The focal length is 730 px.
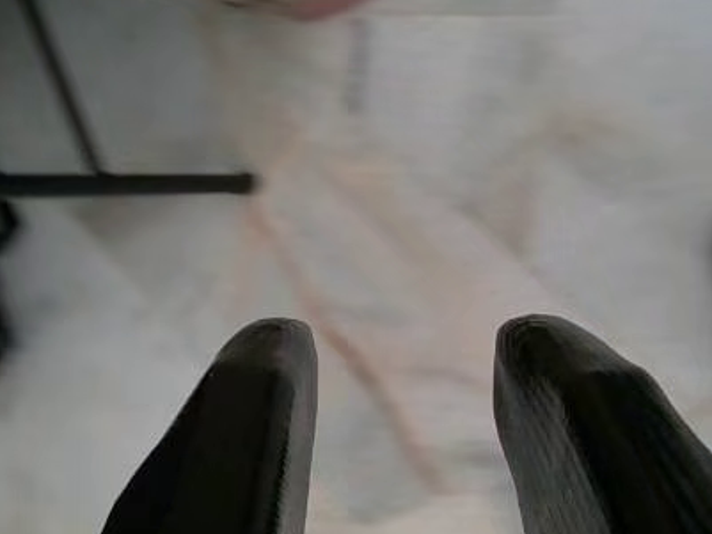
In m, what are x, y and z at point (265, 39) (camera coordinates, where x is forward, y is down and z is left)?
(0.815, -0.253, 0.100)

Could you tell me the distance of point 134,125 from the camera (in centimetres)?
87.8

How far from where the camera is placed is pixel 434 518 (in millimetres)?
696

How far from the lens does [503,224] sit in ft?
2.176

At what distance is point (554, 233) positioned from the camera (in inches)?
25.32

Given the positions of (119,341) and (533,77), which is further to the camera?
(119,341)

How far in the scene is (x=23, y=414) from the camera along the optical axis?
0.935m

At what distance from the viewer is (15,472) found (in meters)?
0.941

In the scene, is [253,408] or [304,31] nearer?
[253,408]

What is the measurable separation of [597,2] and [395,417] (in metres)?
0.423

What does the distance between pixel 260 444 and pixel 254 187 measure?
0.760 meters

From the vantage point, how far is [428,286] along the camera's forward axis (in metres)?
0.696

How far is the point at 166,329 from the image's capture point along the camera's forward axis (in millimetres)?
845

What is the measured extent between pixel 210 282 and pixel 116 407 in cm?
20.1

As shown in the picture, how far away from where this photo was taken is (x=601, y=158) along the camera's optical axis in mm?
627

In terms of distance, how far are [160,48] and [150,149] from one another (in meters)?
0.122

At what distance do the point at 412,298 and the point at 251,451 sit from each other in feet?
2.109

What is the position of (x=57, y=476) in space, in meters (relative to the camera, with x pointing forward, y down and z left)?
(0.907, 0.267, 0.378)

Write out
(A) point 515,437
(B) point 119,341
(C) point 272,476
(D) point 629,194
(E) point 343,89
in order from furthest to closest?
(B) point 119,341
(E) point 343,89
(D) point 629,194
(A) point 515,437
(C) point 272,476

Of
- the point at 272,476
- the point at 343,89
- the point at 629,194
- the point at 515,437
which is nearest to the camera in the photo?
the point at 272,476

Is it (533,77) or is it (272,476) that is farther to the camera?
(533,77)

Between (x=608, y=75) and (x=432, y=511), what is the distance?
17.10 inches

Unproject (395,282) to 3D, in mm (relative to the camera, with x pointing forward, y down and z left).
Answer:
(714, 17, -40)
